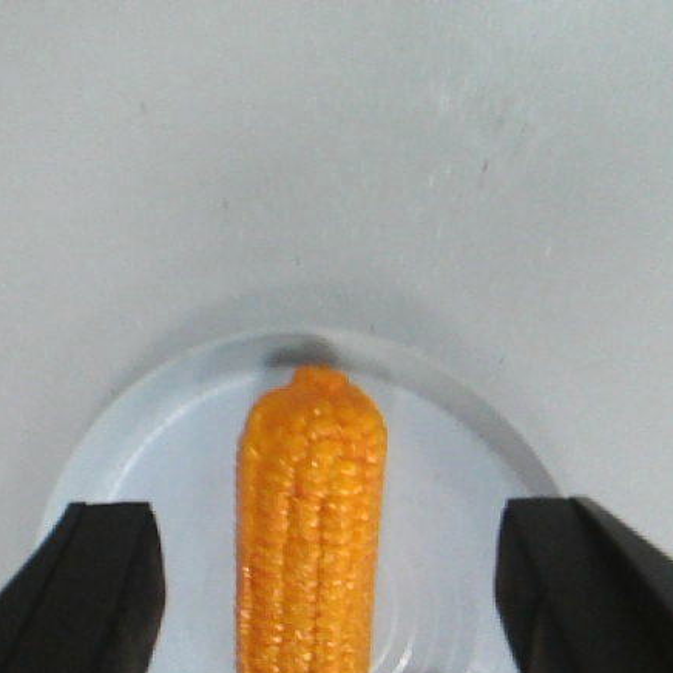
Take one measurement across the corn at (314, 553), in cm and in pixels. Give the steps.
Actual size ≈ 4.1 cm
Edge pixels: (238, 553), (375, 553)
Size in pixels = 375 − 238 = 137 px
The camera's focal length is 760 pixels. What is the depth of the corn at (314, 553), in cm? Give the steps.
Depth = focal length × actual size ÷ size in pixels = 760 × 4.1 ÷ 137 = 22.7 cm
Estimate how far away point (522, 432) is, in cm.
25.6
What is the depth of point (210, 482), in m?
0.27
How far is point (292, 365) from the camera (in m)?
0.27
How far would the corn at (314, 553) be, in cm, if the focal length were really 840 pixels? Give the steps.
Depth = focal length × actual size ÷ size in pixels = 840 × 4.1 ÷ 137 = 25.1 cm
